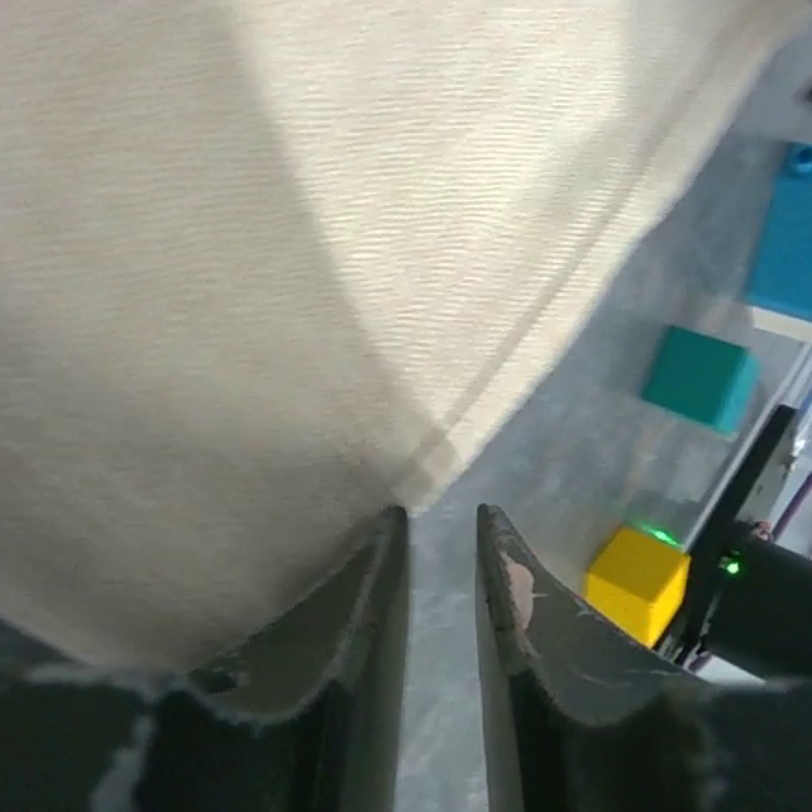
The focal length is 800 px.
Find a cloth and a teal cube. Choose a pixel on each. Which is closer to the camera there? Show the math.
Cloth: at (137, 250), depth ~ 9.1 cm
Teal cube: at (703, 374), depth ~ 24.1 cm
Compare the depths: 9.1 < 24.1
Answer: cloth
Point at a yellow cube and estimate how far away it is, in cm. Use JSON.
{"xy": [639, 572], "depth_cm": 26.5}
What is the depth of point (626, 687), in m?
0.07
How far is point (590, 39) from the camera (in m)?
0.15
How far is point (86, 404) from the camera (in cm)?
9.3
